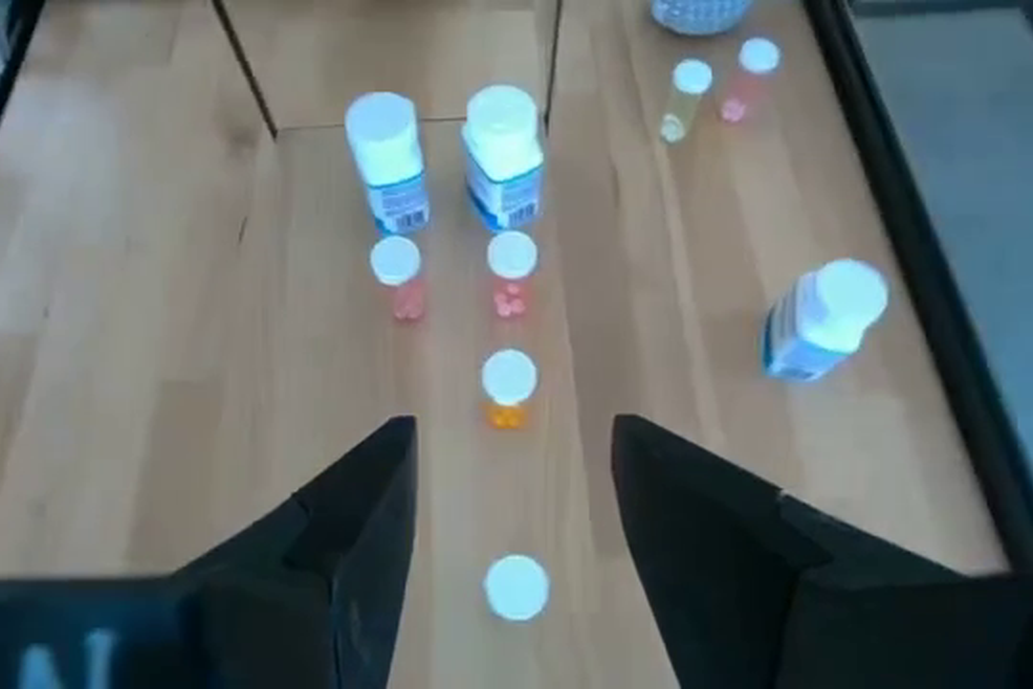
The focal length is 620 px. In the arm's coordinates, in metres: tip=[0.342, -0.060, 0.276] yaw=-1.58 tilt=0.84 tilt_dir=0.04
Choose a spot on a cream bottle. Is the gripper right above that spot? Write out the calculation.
Cream bottle: at (517, 588)
Going straight down, the gripper lands at: (507, 572)
Gap right in the image ≈ 0.004 m
Gap up in the image ≈ -0.006 m
Image right, in the arm's axes = (cos(yaw), sin(yaw)) = (cos(-1.58), sin(-1.58)) = (-0.009, -1.000)
Image up, in the arm's axes = (-sin(yaw), cos(yaw)) = (1.000, -0.009)
Move = gap right × image right + gap up × image up = 0.004 × (-0.009, -1.000) + (-0.006) × (1.000, -0.009) = (-0.006, -0.004) m
Goal = tip + move = (0.342, -0.060) + (-0.006, -0.004) = (0.336, -0.064) m
Length of the move = √((-0.006)² + (-0.004)²) = 0.007 m
Lined up (within 0.02 m)? 0.007 < 0.02, so yes
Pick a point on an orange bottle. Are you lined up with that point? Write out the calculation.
Orange bottle: at (507, 389)
Going straight down, the gripper lands at: (507, 572)
Gap right in the image ≈ 0.002 m
Gap up in the image ≈ 0.085 m
Image right, in the arm's axes = (cos(yaw), sin(yaw)) = (cos(-1.58), sin(-1.58)) = (-0.009, -1.000)
Image up, in the arm's axes = (-sin(yaw), cos(yaw)) = (1.000, -0.009)
Move = gap right × image right + gap up × image up = 0.002 × (-0.009, -1.000) + 0.085 × (1.000, -0.009) = (0.085, -0.003) m
Goal = tip + move = (0.342, -0.060) + (0.085, -0.003) = (0.427, -0.063) m
Length of the move = √(0.085² + (-0.003)²) = 0.085 m
Lined up (within 0.02 m)? 0.085 ≥ 0.02, so no
